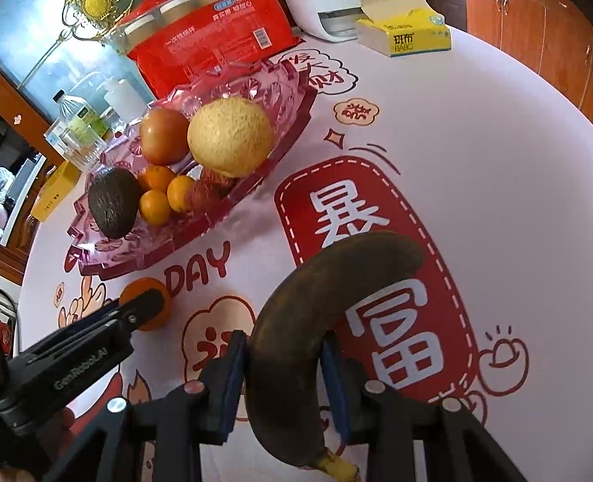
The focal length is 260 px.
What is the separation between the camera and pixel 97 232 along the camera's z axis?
0.208 metres

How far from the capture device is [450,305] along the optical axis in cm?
14.3

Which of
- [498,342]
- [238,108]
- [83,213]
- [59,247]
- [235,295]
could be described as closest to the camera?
[498,342]

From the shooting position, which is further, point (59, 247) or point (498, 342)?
point (59, 247)

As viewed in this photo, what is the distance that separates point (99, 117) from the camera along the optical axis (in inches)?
16.99

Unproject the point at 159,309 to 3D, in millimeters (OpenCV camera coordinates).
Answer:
(-99, 48, 166)

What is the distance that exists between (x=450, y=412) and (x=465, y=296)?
0.348 ft

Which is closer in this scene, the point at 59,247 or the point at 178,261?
the point at 178,261

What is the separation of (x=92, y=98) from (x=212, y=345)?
66.4cm

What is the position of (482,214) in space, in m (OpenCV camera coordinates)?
(0.144, -0.025, 0.166)

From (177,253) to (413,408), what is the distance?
0.222 m

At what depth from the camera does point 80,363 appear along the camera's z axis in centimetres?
7.8

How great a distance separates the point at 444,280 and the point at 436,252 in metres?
0.021

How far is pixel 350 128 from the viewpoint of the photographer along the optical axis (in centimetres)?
24.5

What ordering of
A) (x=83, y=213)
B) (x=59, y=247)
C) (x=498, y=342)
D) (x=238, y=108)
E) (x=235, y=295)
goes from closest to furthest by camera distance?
(x=498, y=342) < (x=238, y=108) < (x=235, y=295) < (x=83, y=213) < (x=59, y=247)

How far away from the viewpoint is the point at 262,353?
0.101m

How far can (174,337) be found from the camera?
18.3 cm

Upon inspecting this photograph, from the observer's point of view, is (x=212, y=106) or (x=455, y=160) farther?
(x=455, y=160)

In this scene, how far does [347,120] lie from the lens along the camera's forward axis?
0.253 meters

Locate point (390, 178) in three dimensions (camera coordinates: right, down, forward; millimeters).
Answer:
(77, -52, 202)

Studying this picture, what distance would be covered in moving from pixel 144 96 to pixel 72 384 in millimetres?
666

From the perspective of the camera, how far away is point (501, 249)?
0.149 meters

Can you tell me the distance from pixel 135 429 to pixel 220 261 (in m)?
0.158
